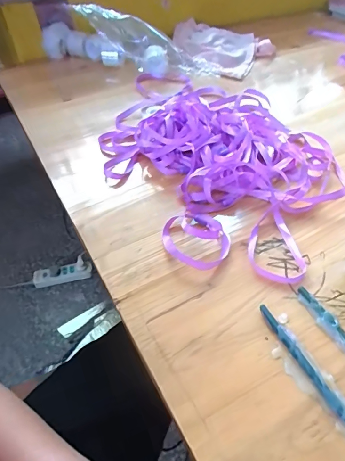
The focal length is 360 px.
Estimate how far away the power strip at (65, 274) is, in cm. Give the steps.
Edge pixels: (32, 280), (92, 268)
True size ≈ 21.0 cm
Apparent size = √((92 - 32)² + (280 - 268)²) = 61 px
Distance from the camera = focal length × true size / apparent size = 360 × 21.0 / 61 = 123.9 cm
